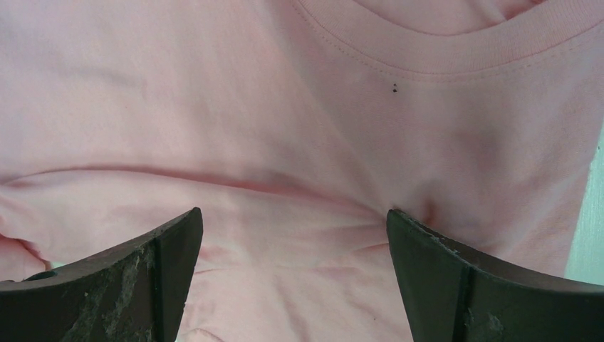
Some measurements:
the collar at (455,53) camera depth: 123 mm
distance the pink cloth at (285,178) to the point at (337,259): 54 mm
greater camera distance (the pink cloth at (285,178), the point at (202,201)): the point at (202,201)
